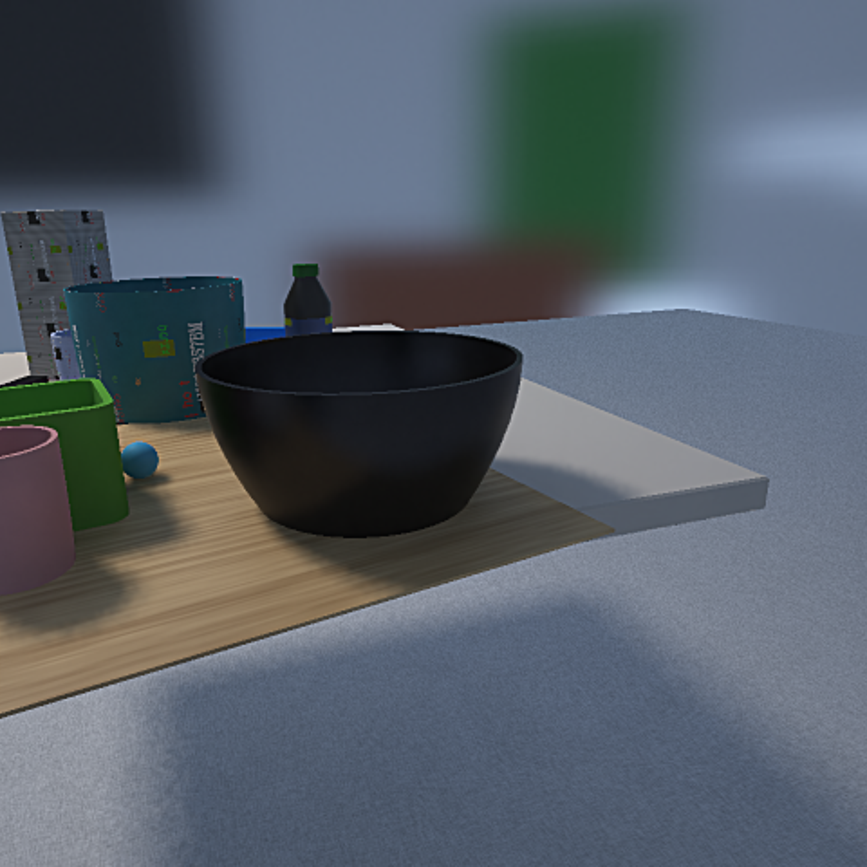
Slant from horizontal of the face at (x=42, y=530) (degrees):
89
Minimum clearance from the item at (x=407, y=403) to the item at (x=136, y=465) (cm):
7.4
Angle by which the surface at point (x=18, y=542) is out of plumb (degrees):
2
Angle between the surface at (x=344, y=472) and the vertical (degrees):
18
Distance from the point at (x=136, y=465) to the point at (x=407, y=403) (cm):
25.7
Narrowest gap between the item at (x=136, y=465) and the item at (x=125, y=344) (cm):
14.4
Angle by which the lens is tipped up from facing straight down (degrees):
73
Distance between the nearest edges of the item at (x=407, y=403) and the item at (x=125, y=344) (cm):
15.8
